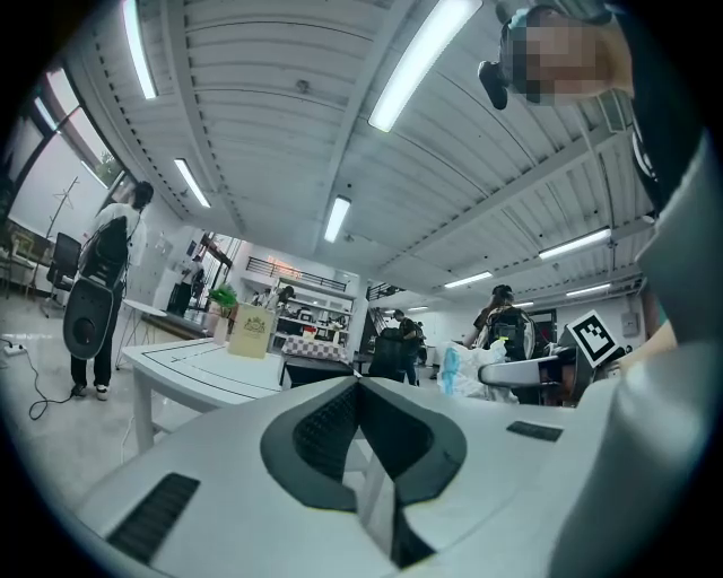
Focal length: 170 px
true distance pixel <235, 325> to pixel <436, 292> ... 520 cm
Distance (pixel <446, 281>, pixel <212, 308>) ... 884 cm
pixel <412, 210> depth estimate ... 250 cm
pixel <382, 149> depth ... 162 cm
